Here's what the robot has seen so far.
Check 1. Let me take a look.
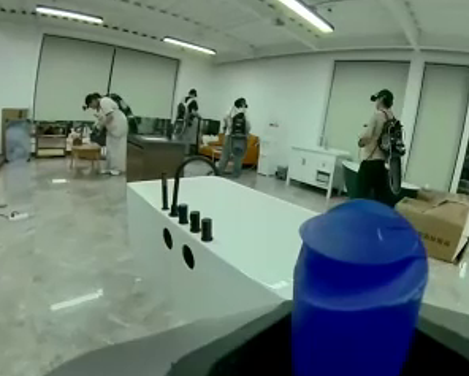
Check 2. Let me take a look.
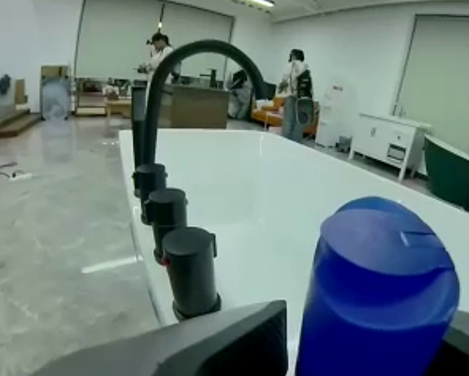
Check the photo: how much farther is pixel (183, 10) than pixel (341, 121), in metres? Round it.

1.0 meters

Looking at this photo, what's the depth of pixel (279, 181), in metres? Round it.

1.1 meters

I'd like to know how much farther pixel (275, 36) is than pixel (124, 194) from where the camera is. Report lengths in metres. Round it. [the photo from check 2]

3.9 meters

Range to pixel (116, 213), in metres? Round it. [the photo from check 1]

2.7 meters

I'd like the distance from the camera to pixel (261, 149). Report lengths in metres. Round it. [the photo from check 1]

5.3 meters

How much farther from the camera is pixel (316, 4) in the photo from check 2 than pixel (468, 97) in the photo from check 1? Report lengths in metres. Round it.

1.9 meters

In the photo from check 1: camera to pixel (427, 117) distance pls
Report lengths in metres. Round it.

2.8 meters

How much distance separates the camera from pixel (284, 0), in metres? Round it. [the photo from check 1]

2.4 meters

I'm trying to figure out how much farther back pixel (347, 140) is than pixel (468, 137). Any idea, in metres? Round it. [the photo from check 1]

1.8 meters

